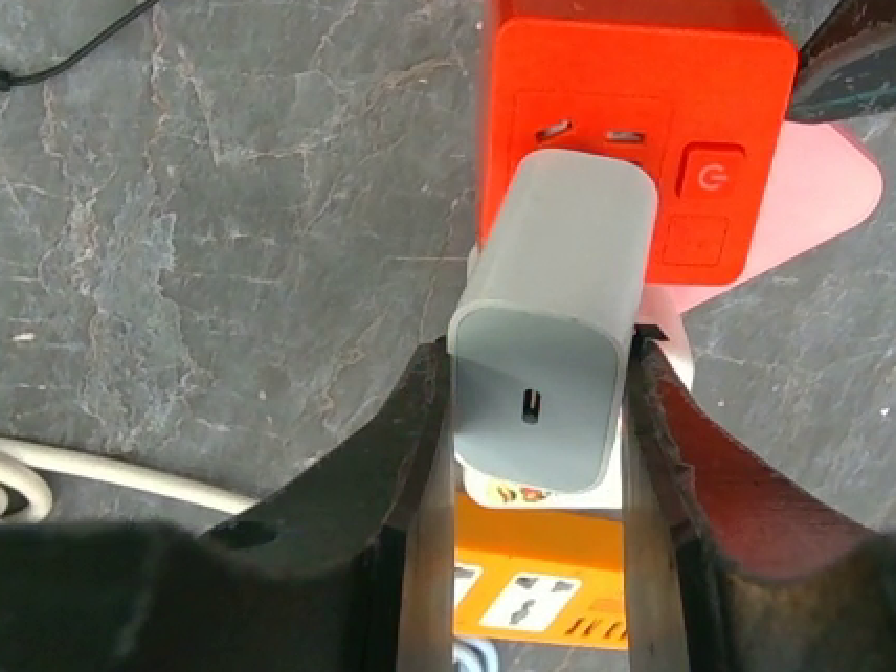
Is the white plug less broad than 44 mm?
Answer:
Yes.
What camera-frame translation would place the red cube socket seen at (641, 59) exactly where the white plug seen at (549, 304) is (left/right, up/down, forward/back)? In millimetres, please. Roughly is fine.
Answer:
Left: 17 mm, down: 44 mm and back: 40 mm.
